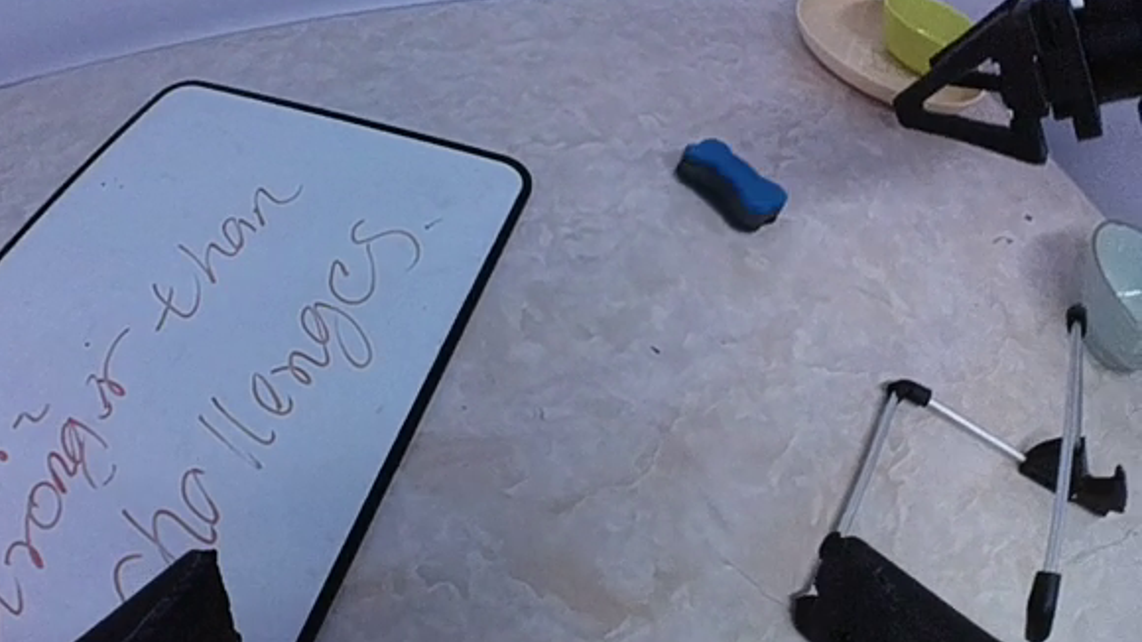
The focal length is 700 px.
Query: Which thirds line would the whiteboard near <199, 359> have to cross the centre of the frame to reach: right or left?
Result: Right
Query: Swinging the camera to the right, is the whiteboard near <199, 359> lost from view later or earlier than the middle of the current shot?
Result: Earlier
